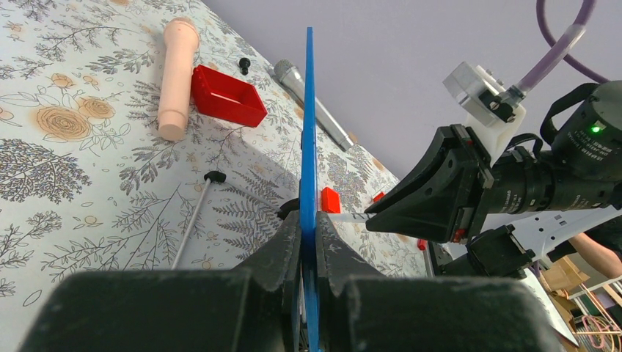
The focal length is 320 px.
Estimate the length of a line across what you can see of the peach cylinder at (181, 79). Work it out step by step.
True size ~ 3.2 cm
Endpoints: (163, 78), (191, 80)
Apparent size = sqrt((191 - 163)**2 + (80 - 78)**2) = 28 px
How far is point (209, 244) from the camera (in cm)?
29.6
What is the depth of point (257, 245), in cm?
33.6
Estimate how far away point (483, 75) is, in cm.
23.2
